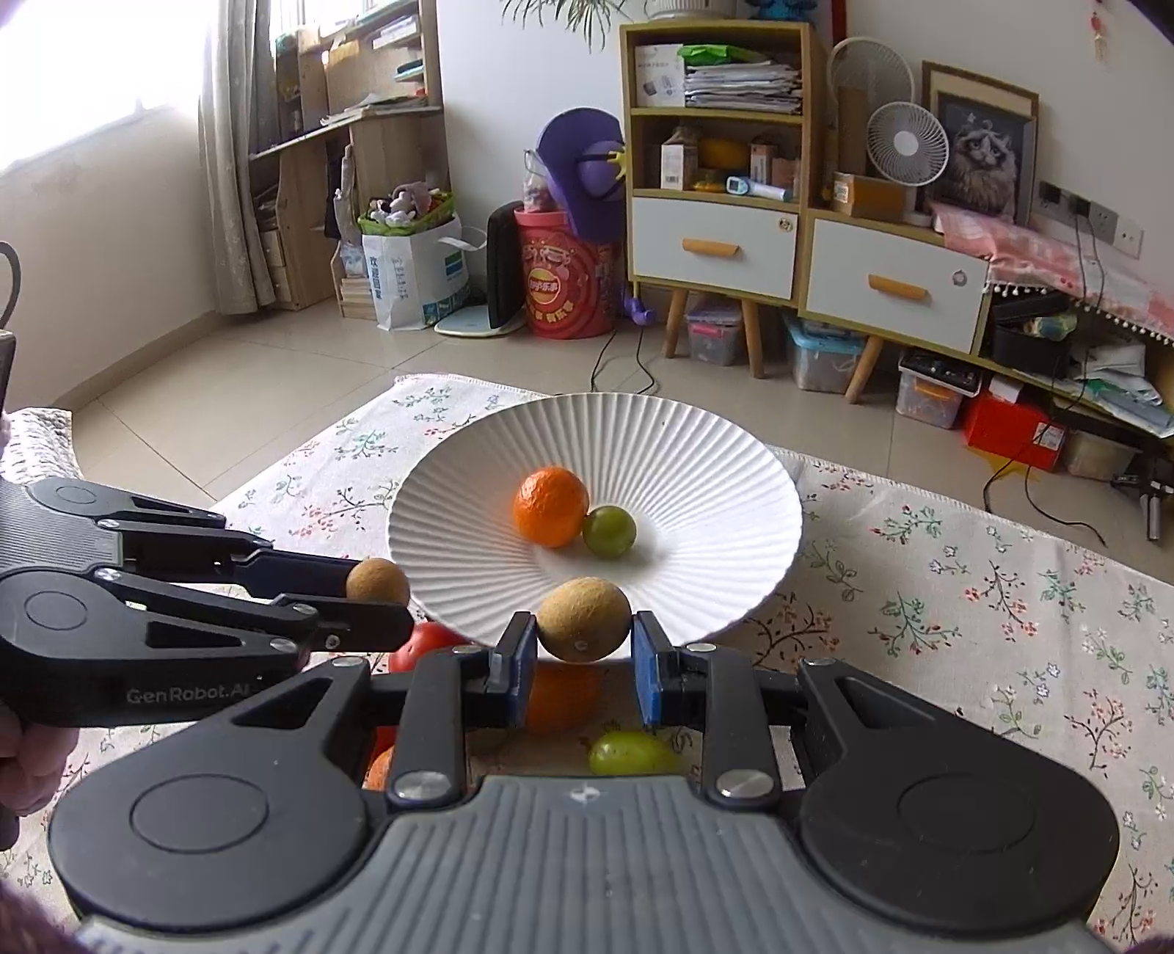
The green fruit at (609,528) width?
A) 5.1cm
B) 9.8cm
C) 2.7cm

C) 2.7cm

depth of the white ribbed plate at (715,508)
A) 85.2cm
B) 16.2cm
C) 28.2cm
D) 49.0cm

C) 28.2cm

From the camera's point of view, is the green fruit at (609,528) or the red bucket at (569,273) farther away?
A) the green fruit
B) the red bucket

B) the red bucket

